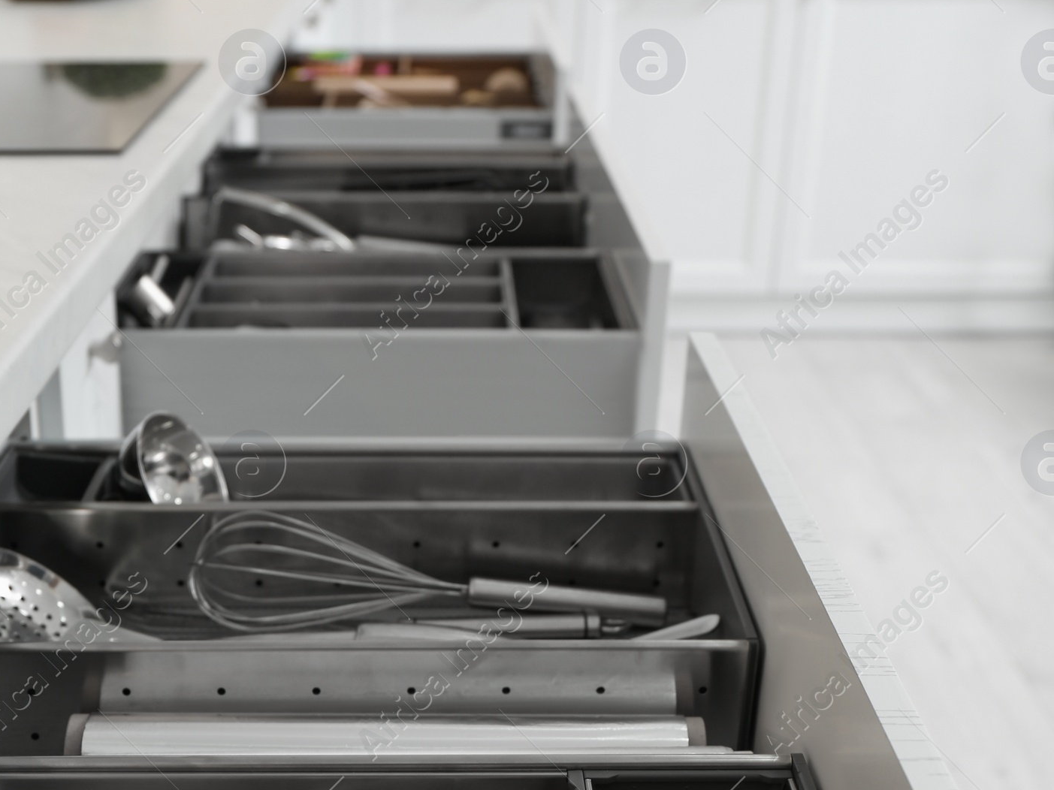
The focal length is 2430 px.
Camera distance of the wire whisk at (355,581)? Answer: About 129cm
Which of the two, the roll of plastic wrap or the wire whisk at (355,581), is bigger when measured along its longest axis? Answer: The roll of plastic wrap
Along the viewing direction, how far away is the roll of plastic wrap? Answer: About 112cm
